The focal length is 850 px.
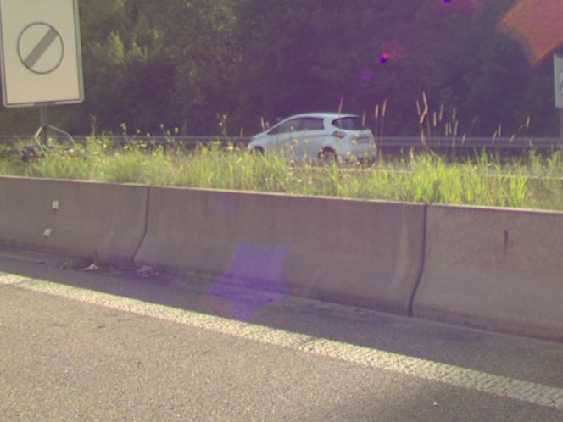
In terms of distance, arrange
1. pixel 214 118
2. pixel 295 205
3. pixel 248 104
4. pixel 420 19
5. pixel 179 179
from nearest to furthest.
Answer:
pixel 295 205, pixel 179 179, pixel 420 19, pixel 248 104, pixel 214 118

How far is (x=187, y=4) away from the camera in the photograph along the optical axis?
1586 inches

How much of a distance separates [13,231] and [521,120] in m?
21.6

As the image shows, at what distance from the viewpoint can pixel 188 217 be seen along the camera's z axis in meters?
8.61

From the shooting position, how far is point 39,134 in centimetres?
5104

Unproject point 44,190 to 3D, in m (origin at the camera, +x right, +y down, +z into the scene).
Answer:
(-2.87, -0.26, 10.39)

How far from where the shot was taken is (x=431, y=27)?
3015cm

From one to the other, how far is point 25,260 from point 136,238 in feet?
4.98

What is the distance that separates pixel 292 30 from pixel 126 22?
20496mm

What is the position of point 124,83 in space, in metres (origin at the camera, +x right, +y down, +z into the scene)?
(-7.83, -6.21, 42.07)

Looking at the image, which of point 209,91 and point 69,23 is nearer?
point 69,23

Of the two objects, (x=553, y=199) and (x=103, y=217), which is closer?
(x=553, y=199)

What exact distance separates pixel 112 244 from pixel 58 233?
43.3 inches

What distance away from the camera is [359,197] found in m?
7.50

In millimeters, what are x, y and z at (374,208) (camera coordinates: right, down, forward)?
(771, -24, 7013)

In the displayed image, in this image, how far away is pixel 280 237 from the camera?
771 centimetres

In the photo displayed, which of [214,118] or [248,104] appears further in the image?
[214,118]

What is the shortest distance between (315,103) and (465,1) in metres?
8.49

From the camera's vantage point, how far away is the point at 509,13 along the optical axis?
26.7m

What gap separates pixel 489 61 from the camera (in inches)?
1141

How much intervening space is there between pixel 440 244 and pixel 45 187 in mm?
5671

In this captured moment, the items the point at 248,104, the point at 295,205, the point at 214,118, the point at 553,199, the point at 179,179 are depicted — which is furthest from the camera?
the point at 214,118

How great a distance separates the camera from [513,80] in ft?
105
